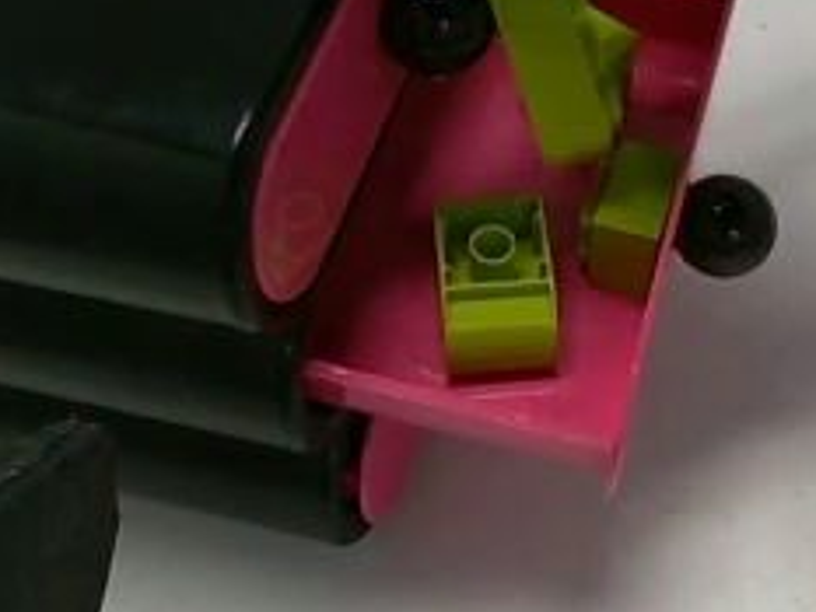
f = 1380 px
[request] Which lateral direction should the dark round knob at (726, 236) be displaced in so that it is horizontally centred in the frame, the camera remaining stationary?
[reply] Left.
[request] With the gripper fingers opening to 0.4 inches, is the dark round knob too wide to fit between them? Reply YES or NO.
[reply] YES.
